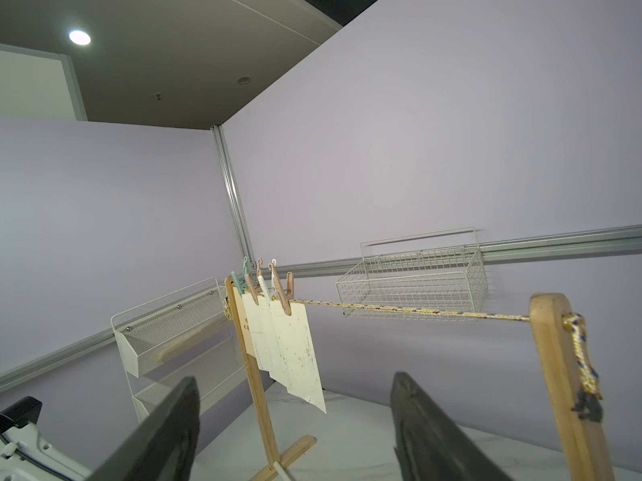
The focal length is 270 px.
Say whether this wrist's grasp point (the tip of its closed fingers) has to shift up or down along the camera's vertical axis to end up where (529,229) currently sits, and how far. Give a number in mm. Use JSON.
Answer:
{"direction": "up", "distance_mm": 69}

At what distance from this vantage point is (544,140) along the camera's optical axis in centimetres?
52.0

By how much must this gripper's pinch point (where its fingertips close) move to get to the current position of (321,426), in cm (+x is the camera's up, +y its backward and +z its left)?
(-43.4, -67.2, -0.6)

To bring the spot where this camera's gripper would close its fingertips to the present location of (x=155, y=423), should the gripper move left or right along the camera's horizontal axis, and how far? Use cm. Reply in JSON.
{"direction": "left", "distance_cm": 3.4}

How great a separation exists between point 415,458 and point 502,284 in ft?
2.036

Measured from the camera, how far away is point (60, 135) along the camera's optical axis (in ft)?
2.010

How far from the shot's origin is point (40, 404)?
29.4 centimetres

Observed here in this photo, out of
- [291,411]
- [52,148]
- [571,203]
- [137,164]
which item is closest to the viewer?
[571,203]

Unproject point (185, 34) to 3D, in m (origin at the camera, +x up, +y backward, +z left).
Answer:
(1.423, -1.864, 1.007)

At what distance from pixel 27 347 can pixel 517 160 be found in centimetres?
107.1

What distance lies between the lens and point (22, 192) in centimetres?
54.6

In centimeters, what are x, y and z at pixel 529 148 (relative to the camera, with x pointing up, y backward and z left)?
(15.7, -53.3, -37.3)

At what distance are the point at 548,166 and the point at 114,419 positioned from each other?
3.541 ft

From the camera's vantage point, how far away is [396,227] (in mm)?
697

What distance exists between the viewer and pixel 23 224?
54.3 centimetres

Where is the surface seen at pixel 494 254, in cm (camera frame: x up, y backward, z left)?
(-2.5, -59.0, -34.6)

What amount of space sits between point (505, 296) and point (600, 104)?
33.9 cm

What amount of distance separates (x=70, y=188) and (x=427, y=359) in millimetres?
997

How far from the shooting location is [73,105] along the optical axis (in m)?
0.778

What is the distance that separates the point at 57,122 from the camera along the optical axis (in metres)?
0.609

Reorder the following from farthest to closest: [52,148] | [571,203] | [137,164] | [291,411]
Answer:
[291,411] > [137,164] > [52,148] > [571,203]

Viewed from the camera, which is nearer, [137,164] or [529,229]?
[529,229]

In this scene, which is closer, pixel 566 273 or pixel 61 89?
pixel 566 273

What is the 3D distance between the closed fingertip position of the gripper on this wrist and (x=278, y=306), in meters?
0.348

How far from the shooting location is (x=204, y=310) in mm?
842

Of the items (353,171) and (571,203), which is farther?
(353,171)

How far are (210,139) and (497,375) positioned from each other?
107.1 centimetres
